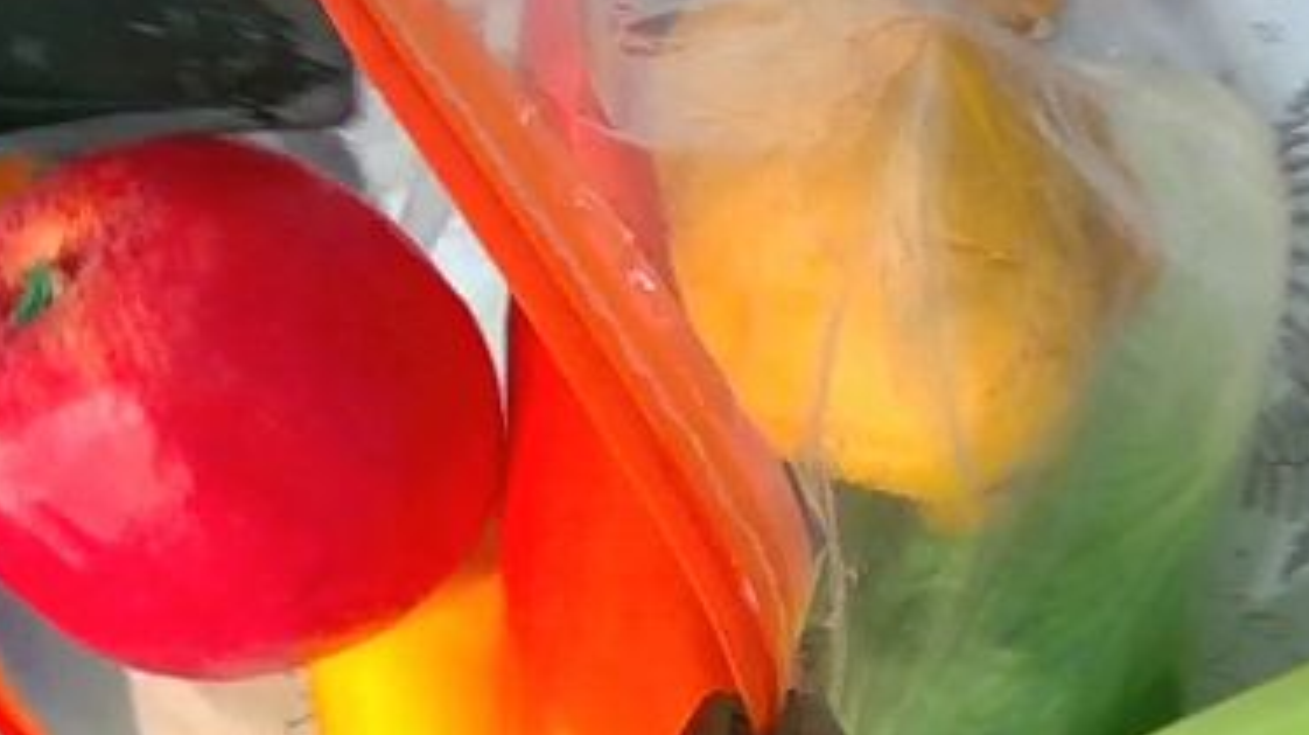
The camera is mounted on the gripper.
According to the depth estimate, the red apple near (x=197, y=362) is 7 inches from the camera.
